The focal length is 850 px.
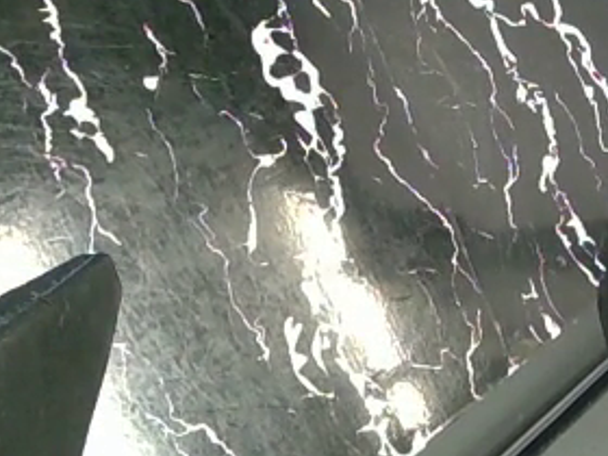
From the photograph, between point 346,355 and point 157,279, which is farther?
point 346,355

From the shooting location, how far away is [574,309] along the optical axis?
0.445 metres

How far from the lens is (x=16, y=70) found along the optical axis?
12.32 inches

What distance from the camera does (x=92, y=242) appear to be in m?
0.322

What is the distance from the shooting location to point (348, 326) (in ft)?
1.231

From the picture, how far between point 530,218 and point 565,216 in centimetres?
2.6

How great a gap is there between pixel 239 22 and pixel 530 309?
20.6cm

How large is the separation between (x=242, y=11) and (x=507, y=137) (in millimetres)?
157

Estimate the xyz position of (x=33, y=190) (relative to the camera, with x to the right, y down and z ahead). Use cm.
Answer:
(-9.7, -1.4, 31.3)

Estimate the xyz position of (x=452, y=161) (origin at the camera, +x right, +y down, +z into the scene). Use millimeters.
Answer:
(74, -33, 412)

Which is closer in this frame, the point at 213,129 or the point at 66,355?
the point at 66,355

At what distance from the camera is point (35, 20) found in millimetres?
318

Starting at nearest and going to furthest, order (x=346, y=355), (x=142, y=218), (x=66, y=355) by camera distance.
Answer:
1. (x=66, y=355)
2. (x=142, y=218)
3. (x=346, y=355)

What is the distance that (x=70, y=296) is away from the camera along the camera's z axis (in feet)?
0.423

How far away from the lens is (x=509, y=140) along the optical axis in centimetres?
43.2

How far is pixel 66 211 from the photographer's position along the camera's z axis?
319 millimetres

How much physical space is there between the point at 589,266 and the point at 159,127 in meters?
0.250

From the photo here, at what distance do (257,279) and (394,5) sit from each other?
0.150m

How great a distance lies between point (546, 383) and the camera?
0.434 m

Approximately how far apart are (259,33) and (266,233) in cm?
8.6

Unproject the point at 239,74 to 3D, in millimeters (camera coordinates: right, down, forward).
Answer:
(-27, -65, 358)

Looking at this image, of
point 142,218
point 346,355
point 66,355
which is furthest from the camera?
point 346,355

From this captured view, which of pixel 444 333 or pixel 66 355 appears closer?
pixel 66 355
